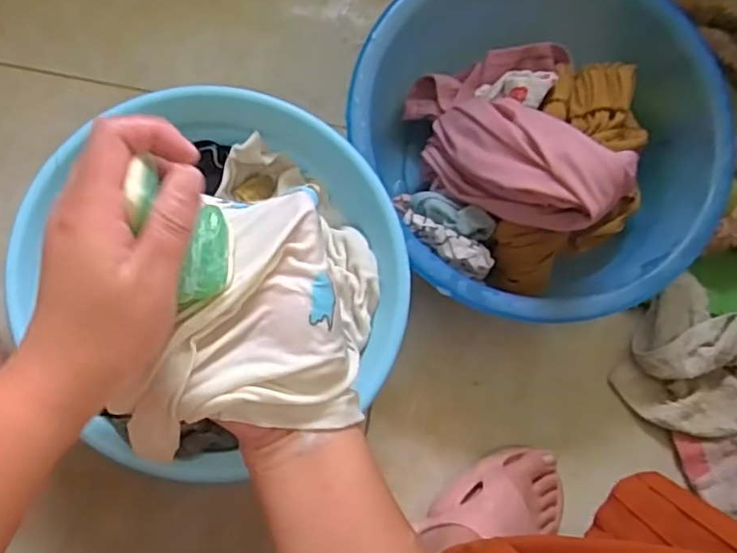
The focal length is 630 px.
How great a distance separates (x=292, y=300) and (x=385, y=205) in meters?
0.300

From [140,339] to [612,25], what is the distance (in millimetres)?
651

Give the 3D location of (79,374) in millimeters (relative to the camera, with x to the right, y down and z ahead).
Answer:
(-115, 39, 233)

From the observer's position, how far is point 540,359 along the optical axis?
72.0 cm

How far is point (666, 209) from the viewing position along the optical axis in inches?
27.11

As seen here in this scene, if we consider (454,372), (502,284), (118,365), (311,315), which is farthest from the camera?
(454,372)

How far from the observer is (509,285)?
63.4cm

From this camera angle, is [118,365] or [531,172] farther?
[531,172]

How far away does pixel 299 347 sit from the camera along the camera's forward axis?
28.9cm

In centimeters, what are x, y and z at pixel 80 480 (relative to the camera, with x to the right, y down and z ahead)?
(-28.8, 20.5, 58.2)

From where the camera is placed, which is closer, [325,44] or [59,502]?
[59,502]

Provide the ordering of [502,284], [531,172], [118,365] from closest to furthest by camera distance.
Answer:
[118,365] < [531,172] < [502,284]

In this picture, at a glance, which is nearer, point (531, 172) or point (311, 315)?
point (311, 315)

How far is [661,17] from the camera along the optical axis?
0.698 metres

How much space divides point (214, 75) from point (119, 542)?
0.523 metres

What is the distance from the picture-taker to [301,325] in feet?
0.952

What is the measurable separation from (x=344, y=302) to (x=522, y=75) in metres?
0.297

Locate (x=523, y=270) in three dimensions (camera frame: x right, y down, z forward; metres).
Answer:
(0.143, -0.004, 0.622)

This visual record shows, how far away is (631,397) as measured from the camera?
2.430ft

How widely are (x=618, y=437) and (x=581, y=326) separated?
12.9cm

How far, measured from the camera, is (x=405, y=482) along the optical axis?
66.9cm

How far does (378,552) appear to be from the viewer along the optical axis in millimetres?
286

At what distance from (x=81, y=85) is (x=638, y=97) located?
0.616 m
